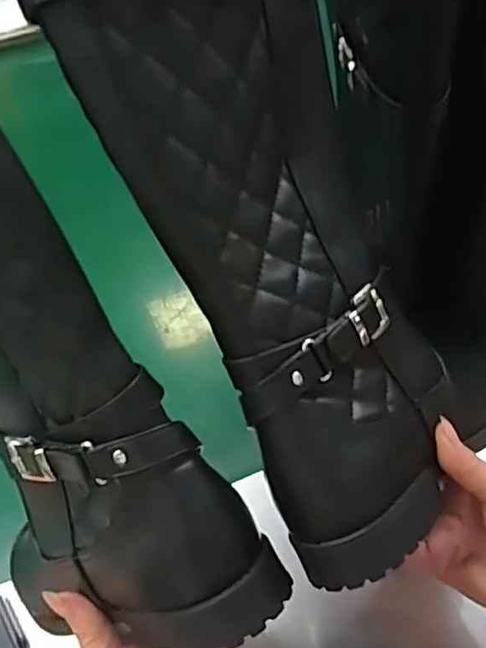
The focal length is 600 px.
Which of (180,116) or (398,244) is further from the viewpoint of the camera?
(398,244)

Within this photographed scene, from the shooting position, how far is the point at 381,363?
12.36 inches

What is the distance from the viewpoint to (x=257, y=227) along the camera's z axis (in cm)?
29.1

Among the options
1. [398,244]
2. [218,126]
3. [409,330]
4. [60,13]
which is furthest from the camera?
[398,244]

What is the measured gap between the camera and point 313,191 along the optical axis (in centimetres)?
31.9

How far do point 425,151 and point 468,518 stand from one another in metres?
0.25

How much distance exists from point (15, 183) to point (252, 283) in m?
0.10

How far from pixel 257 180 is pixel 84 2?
0.294 feet

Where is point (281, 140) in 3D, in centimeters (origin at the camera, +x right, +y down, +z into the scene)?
(2.1, -8.3, 30.7)

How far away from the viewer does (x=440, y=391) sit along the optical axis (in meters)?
0.33

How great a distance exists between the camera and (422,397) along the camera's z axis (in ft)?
1.04

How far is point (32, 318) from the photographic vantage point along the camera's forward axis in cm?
26.8

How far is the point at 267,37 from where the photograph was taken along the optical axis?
294 millimetres

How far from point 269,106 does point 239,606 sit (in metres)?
0.23

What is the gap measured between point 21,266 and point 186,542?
0.445ft

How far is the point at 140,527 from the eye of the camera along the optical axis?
0.912 feet

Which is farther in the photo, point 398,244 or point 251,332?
point 398,244

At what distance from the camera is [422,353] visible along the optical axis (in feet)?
1.12

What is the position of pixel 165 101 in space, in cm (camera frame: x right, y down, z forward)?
(-2.7, -8.3, 26.5)

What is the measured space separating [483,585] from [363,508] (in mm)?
102

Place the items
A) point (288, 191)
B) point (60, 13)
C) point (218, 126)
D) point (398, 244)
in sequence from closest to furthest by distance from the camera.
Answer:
point (60, 13), point (218, 126), point (288, 191), point (398, 244)

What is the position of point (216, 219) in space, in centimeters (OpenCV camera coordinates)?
(-0.9, -4.2, 27.8)

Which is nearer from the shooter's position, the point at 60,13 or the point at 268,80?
the point at 60,13
